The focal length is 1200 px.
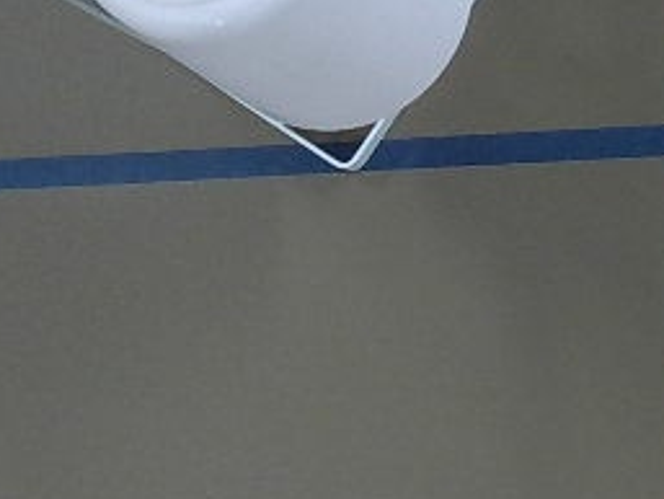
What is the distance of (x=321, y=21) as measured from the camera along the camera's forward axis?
0.249 metres

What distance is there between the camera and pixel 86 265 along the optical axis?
0.413m

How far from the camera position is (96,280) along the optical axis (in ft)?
1.354

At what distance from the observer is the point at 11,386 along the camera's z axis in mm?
418

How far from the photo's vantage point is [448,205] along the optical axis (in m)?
0.390

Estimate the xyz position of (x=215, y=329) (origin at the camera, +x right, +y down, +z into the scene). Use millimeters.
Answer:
(-38, 27, 404)

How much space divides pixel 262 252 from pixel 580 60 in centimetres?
12.1

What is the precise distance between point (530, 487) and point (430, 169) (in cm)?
10.9

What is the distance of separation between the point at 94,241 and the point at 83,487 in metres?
0.082

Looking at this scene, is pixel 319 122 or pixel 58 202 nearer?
pixel 319 122

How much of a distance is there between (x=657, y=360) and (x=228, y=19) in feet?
0.663

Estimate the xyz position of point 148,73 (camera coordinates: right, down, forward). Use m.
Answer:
(-0.059, -0.058, 0.410)

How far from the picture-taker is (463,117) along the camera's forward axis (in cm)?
38.9

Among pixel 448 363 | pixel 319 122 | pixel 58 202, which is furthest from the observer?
pixel 58 202

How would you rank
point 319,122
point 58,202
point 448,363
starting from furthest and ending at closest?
point 58,202 → point 448,363 → point 319,122

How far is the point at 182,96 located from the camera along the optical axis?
40.8cm

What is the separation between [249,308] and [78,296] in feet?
0.189

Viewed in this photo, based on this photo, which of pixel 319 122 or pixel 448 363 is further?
pixel 448 363

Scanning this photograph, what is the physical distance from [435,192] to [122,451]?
135mm

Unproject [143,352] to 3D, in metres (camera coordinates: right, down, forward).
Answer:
(-0.062, 0.034, 0.409)

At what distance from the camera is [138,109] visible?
1.347ft

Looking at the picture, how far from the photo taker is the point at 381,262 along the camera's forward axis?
1.293ft
